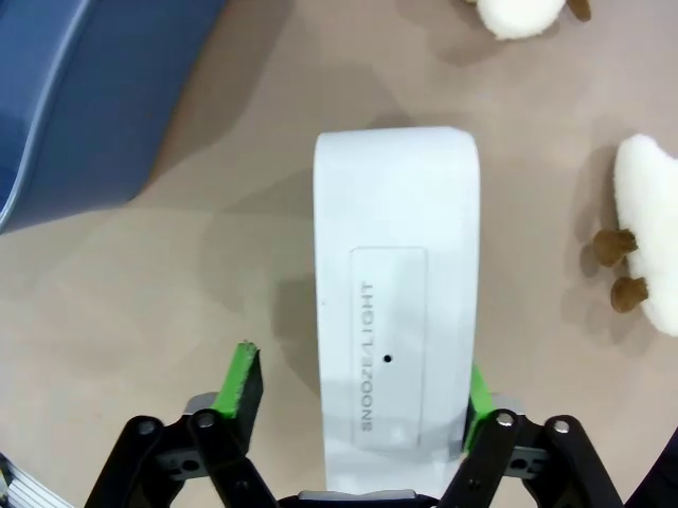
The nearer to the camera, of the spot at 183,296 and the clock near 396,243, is the clock near 396,243.
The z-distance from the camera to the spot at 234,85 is 16.5 cm.
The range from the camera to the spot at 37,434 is 19.9 cm.
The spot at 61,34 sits 15.4 cm from the camera.
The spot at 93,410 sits 19.2 cm from the camera.
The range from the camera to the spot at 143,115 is 13.7 cm.
